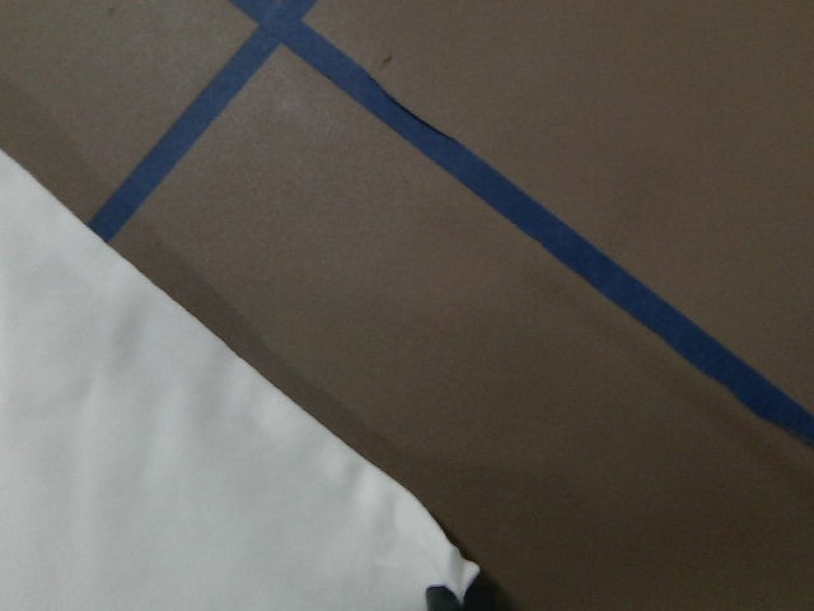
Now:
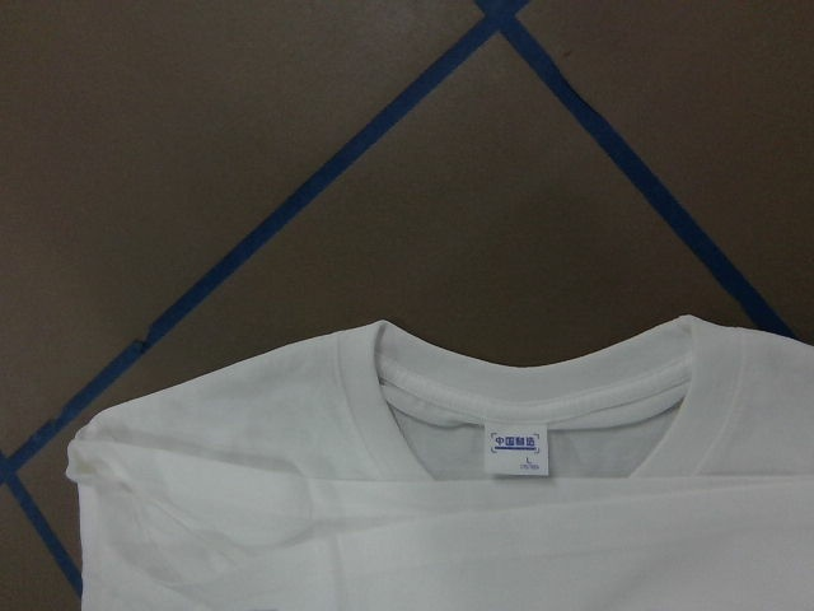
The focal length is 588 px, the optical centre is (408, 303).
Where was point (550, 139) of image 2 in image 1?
[384, 184]
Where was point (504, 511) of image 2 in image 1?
out of view
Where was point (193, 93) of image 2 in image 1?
out of view
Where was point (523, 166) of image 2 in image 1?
[352, 229]
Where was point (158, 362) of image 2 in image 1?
out of view
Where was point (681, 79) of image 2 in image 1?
[555, 71]
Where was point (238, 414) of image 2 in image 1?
out of view
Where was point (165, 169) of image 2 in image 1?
out of view
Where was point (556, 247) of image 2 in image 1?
[426, 347]
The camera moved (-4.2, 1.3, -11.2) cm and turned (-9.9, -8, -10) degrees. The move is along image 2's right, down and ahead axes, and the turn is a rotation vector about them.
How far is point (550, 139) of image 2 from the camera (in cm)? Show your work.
Same point in image 1: (384, 184)
Lens distortion: small
Corrected for the turn = (384, 184) rotated by (9.9, 8, 10) degrees = (499, 77)
Shift in y = 77 - 139 = -62 px
Pixels from centre = 77 - 303 = -226 px
Depth = (focal length · move down - pixels from centre · move ahead) / shift = (588 · 1.3 - (-226) · (-11.2)) / (-62) = (764.4 - 2531.2) / (-62) = -1766.8 / (-62) = 28.5 cm
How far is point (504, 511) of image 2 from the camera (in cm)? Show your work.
Same point in image 1: out of view, so can't triangulate
Estimated depth ≈ 29.1 cm
